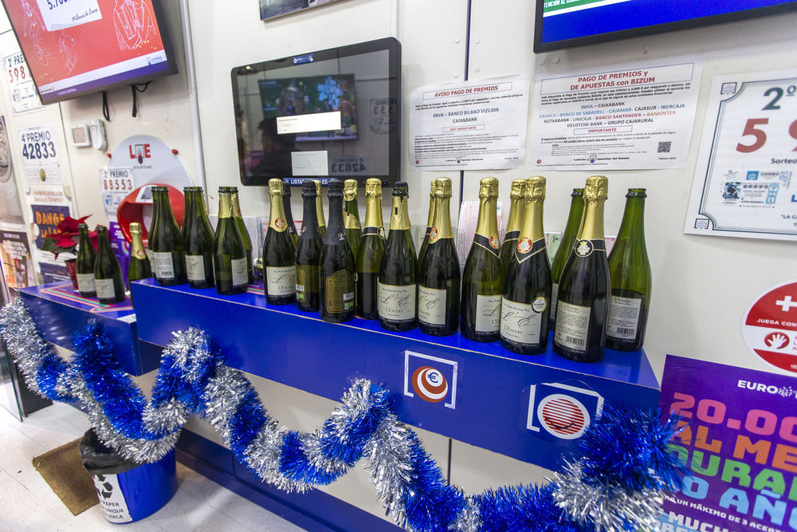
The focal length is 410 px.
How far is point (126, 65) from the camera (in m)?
1.274
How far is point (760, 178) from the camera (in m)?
0.714
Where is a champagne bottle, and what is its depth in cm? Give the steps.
Location: (585, 284)
Edges: (577, 360), (598, 175)
Apparent size = √((598 - 577)² + (360 - 175)²) = 186 px
Physical size ≈ 30.8 cm
Distance from the camera = focal length × physical size / apparent size = 410 × 30.8 / 186 = 67.9 cm
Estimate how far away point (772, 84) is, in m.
0.693
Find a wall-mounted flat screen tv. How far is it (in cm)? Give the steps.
Location: (320, 116)
Edges: (237, 133), (400, 98)
Apparent size = √((400 - 237)² + (133 - 98)²) = 167 px
Physical size ≈ 41.0 cm
Distance from the camera = focal length × physical size / apparent size = 410 × 41.0 / 167 = 100.7 cm
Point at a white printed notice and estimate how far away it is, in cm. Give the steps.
Location: (615, 118)
Edges: (532, 131), (695, 105)
Apparent size = √((695 - 532)² + (131 - 105)²) = 165 px
Physical size ≈ 31.4 cm
Distance from the camera = focal length × physical size / apparent size = 410 × 31.4 / 165 = 78.0 cm
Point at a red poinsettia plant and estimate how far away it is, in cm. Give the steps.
Location: (67, 237)
Edges: (41, 250), (90, 215)
Apparent size = √((90 - 41)² + (250 - 215)²) = 60 px
Physical size ≈ 18.5 cm
Distance from the camera = focal length × physical size / apparent size = 410 × 18.5 / 60 = 126.4 cm
